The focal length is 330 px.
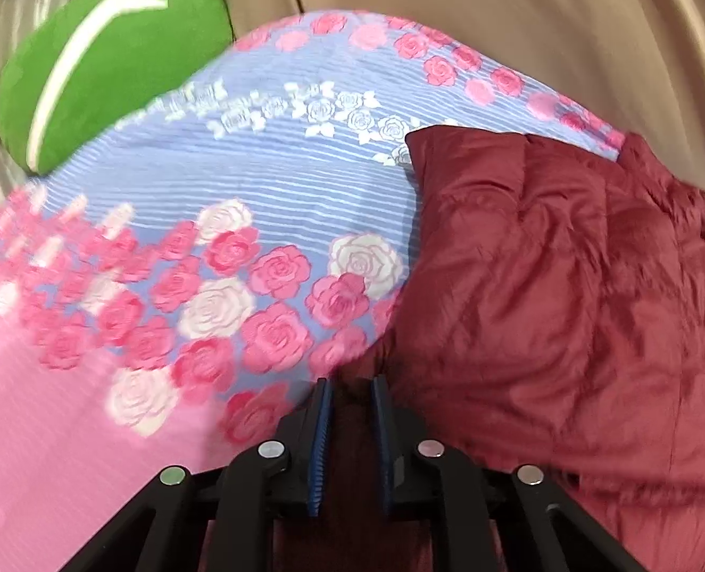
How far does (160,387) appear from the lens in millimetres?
118

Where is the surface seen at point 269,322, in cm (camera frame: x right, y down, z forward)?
(-3.7, 1.6, 14.3)

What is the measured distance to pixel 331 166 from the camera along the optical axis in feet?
0.702

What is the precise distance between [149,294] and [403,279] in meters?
0.133

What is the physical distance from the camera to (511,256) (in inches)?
4.90

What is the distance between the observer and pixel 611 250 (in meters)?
0.126

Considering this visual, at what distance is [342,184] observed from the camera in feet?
0.663

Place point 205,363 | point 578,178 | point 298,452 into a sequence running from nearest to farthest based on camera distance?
1. point 298,452
2. point 205,363
3. point 578,178

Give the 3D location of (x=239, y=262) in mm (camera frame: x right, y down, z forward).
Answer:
(-58, -13, 162)

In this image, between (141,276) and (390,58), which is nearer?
(141,276)

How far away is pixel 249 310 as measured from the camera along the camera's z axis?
14.5cm

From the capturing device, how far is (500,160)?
0.156 metres

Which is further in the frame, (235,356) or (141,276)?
(141,276)

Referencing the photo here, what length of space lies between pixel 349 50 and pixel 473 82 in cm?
12.0

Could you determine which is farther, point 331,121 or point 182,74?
point 182,74

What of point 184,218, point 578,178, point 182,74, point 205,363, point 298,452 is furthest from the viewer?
point 182,74

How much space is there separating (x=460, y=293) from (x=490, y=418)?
47 mm

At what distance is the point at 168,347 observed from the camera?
13.0 centimetres

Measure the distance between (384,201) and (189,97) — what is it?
0.222m

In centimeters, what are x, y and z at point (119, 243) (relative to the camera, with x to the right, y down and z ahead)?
(-15.3, -3.0, 17.6)

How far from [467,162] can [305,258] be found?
97 mm

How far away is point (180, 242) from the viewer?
0.171 meters

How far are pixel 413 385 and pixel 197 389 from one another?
0.086 metres
